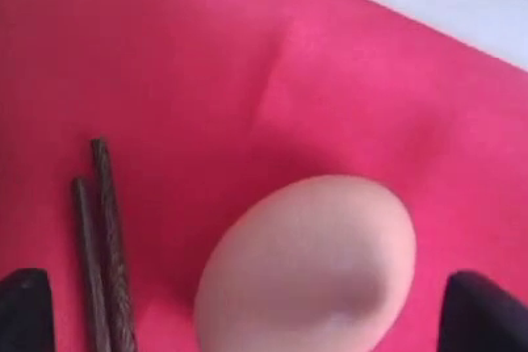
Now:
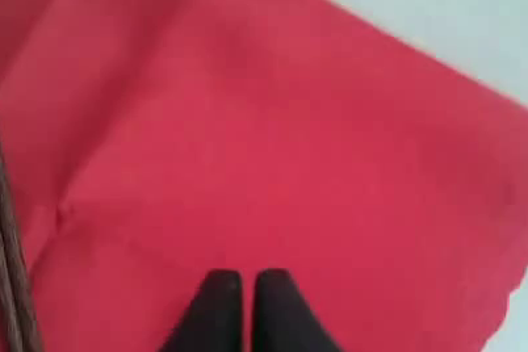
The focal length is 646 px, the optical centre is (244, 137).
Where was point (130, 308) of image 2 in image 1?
out of view
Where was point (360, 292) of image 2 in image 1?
out of view
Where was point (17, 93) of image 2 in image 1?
[177, 324]
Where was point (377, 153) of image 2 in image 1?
out of view
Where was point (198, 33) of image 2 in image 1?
[470, 217]
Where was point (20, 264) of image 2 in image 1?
out of view
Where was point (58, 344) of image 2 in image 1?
out of view
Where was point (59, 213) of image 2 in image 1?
out of view
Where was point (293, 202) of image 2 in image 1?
out of view
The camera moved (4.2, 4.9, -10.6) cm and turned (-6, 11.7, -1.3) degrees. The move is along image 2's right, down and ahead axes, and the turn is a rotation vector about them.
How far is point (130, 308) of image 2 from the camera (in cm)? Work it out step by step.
Match in image 1: out of view, so can't triangulate
Depth ≈ 26.8 cm
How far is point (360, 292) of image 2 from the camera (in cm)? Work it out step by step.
Match in image 1: out of view, so can't triangulate
Depth ≈ 28.2 cm
